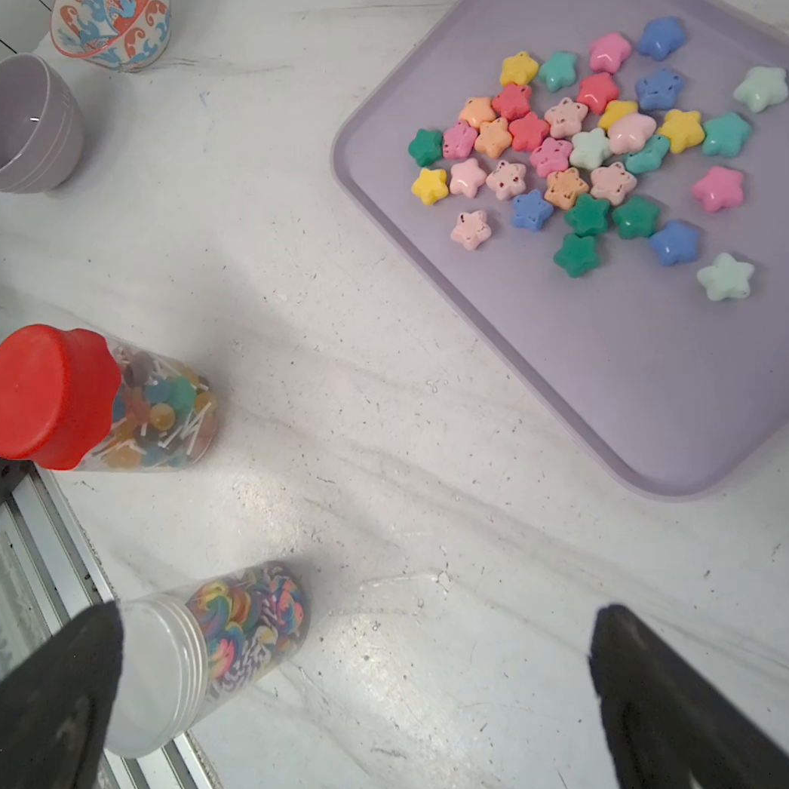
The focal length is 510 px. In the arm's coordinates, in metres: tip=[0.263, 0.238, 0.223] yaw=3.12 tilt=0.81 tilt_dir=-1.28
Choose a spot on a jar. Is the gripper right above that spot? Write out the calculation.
Jar: at (85, 402)
Where the gripper would land: (471, 553)
Gap right in the picture ≈ -0.177 m
Gap up in the picture ≈ 0.068 m
Picture right, in the arm's axes = (cos(yaw), sin(yaw)) = (cos(3.12), sin(3.12)) = (-1.000, 0.022)
Picture up, in the arm's axes = (-sin(yaw), cos(yaw)) = (-0.022, -1.000)
Move = gap right * picture right + gap up * picture up = -0.177 * (-1.000, 0.022) + 0.068 * (-0.022, -1.000) = (0.176, -0.072) m
New position = tip + move = (0.263, 0.238) + (0.176, -0.072) = (0.439, 0.166) m
Distance to move = sqrt(0.176^2 + (-0.072)^2) = 0.190 m
Lined up (within 0.02 m)? 0.190 >= 0.02, so no
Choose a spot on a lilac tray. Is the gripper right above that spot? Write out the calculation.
Lilac tray: at (673, 376)
Where the gripper would land: (471, 553)
Gap right in the picture ≈ 0.111 m
Gap up in the picture ≈ 0.086 m
Picture right, in the arm's axes = (cos(yaw), sin(yaw)) = (cos(3.12), sin(3.12)) = (-1.000, 0.022)
Picture up, in the arm's axes = (-sin(yaw), cos(yaw)) = (-0.022, -1.000)
Move = gap right * picture right + gap up * picture up = 0.111 * (-1.000, 0.022) + 0.086 * (-0.022, -1.000) = (-0.113, -0.084) m
New position = tip + move = (0.263, 0.238) + (-0.113, -0.084) = (0.150, 0.154) m
Distance to move = sqrt((-0.113)^2 + (-0.084)^2) = 0.141 m
Lined up (within 0.02 m)? 0.141 >= 0.02, so no
